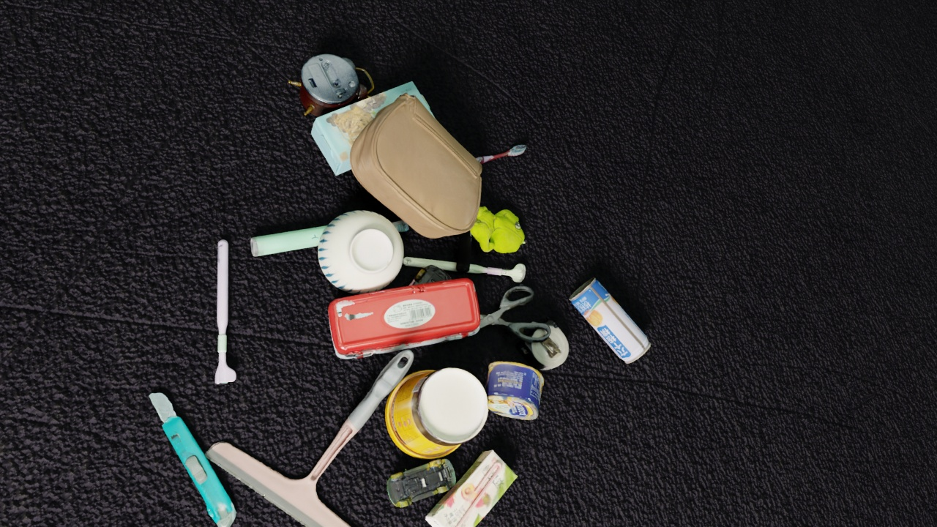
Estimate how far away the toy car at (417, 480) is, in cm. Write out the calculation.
Opposite edges: (387, 495), (455, 471)
Real size across the view ≈ 9.3 cm
Apparent size = √((455 - 387)² + (495 - 471)²) = 72 px
Focal length ≈ 670 px
Distance from the camera = focal length × real size / apparent size = 670 × 9.3 / 72 = 86.5 cm
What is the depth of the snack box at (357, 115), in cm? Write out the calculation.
Opposite edges: (321, 152), (419, 92)
Real size across the view ≈ 17.1 cm
Apparent size = √((419 - 321)² + (152 - 92)²) = 115 px
Distance from the camera = focal length × real size / apparent size = 670 × 17.1 / 115 = 99.6 cm
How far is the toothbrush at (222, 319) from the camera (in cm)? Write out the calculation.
Opposite edges: (225, 240), (225, 383)
Real size across the view ≈ 18.3 cm
Apparent size = 383 - 240 = 143 px
Distance from the camera = focal length × real size / apparent size = 670 × 18.3 / 143 = 85.7 cm
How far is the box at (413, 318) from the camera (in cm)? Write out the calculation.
Opposite edges: (330, 332), (478, 303)
Real size across the view ≈ 20.2 cm
Apparent size = √((478 - 330)² + (332 - 303)²) = 151 px
Distance from the camera = focal length × real size / apparent size = 670 × 20.2 / 151 = 89.6 cm
